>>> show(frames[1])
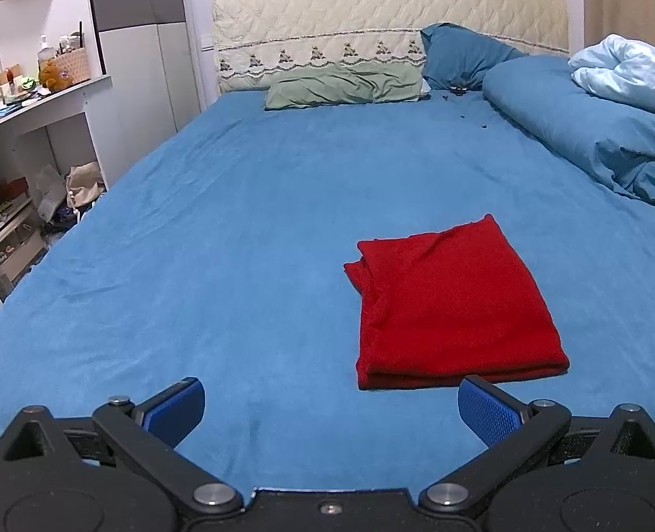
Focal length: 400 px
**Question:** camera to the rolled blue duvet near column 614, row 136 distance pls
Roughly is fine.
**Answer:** 63 cm

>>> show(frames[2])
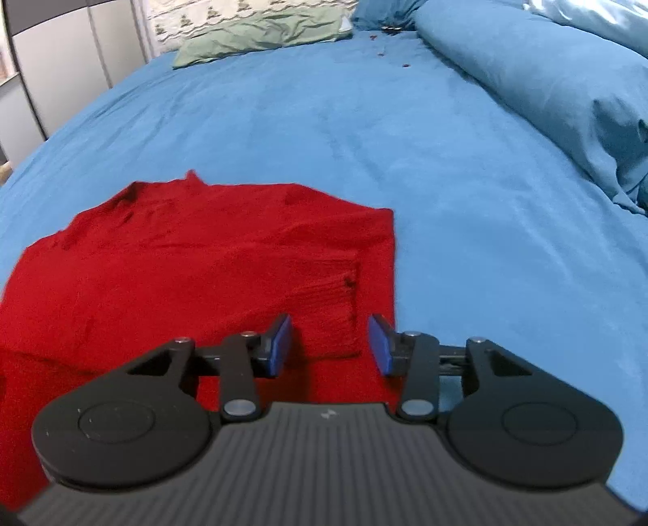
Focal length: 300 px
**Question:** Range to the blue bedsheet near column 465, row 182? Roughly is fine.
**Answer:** 23 cm

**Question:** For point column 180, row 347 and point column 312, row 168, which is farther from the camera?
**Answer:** point column 312, row 168

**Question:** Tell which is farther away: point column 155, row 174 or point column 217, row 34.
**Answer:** point column 217, row 34

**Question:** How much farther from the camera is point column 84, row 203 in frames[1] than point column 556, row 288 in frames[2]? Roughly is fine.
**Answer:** 97 cm

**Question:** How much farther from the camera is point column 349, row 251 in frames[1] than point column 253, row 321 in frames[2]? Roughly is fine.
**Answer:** 41 cm

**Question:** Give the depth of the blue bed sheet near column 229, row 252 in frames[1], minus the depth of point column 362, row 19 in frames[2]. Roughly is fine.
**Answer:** -31 cm

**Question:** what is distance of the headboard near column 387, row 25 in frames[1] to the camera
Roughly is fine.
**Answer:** 161 cm

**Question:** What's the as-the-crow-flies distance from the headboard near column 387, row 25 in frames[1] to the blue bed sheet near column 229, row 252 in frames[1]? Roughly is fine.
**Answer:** 159 cm

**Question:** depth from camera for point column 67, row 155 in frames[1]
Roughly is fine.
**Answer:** 112 cm

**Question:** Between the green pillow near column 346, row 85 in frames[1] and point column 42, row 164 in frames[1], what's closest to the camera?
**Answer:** point column 42, row 164 in frames[1]

